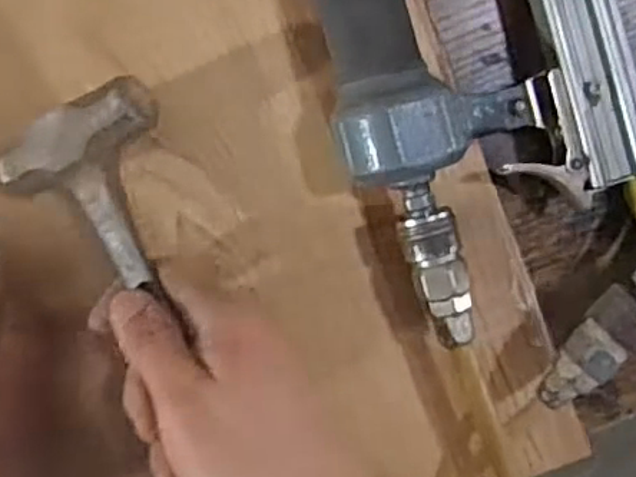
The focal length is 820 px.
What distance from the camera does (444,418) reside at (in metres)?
0.412

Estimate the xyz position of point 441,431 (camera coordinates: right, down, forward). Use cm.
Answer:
(6.0, 9.2, 41.4)

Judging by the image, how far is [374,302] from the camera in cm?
40.6

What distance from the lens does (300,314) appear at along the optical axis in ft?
1.331

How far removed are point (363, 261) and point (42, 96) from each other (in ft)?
0.568

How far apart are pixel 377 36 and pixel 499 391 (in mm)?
184

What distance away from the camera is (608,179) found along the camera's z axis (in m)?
0.373

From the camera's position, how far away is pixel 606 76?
367 mm

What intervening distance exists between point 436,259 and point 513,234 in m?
0.066

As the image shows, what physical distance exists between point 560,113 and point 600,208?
64 mm

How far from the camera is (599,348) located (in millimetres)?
355

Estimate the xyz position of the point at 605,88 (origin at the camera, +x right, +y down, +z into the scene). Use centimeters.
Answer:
(13.1, -6.9, 36.7)

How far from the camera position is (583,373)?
0.356 m

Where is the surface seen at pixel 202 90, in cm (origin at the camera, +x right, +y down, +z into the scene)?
(-5.5, -7.1, 38.9)

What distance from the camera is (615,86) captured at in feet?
1.207

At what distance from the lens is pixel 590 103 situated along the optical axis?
0.367 metres
